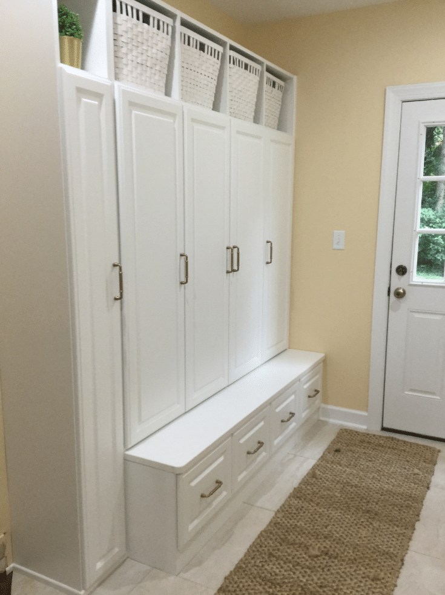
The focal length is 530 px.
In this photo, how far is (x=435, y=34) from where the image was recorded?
289cm

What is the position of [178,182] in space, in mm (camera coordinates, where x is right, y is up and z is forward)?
(-185, 486, 2225)

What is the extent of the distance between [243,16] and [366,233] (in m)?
1.54

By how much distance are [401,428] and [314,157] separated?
1.79m

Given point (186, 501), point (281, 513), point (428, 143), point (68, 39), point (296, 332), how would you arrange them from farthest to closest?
1. point (296, 332)
2. point (428, 143)
3. point (281, 513)
4. point (186, 501)
5. point (68, 39)

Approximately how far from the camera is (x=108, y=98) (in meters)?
1.81

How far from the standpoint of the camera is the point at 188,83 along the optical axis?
7.52 feet

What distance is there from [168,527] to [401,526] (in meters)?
1.07

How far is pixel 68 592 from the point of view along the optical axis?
193 centimetres

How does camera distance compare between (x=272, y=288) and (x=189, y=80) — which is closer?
(x=189, y=80)

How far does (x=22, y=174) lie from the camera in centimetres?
179

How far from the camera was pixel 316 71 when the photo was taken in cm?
323

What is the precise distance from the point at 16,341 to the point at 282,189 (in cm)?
192

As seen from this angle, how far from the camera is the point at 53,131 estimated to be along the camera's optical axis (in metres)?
1.68

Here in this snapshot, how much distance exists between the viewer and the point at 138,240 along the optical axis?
2014mm

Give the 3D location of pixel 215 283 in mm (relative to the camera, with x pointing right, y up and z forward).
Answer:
(-33, 70, 2578)

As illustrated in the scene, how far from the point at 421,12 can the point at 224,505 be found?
2787 millimetres

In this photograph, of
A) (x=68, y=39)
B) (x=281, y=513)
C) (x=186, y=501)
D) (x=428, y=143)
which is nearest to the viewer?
(x=68, y=39)

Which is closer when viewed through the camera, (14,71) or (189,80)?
(14,71)

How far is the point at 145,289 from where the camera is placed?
6.81 ft

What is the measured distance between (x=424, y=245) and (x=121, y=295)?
6.44 ft

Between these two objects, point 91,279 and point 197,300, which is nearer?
point 91,279

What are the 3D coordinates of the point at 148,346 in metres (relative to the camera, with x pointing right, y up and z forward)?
(-0.30, -0.20, 2.13)
